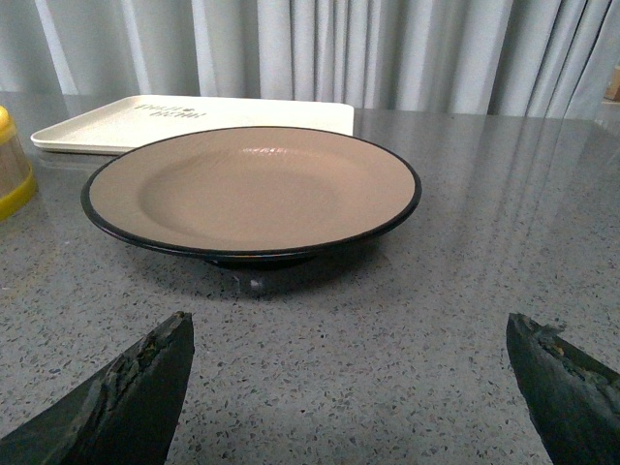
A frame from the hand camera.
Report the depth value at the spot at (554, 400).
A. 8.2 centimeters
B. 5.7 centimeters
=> A
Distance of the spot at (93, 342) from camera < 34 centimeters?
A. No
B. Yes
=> B
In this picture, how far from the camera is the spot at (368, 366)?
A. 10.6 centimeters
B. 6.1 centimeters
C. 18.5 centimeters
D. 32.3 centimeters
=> C
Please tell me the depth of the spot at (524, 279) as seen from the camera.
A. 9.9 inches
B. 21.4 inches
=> A
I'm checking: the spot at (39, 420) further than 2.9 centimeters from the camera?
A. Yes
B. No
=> A
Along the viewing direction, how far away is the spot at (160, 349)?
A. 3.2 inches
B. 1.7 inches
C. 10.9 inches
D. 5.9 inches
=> A
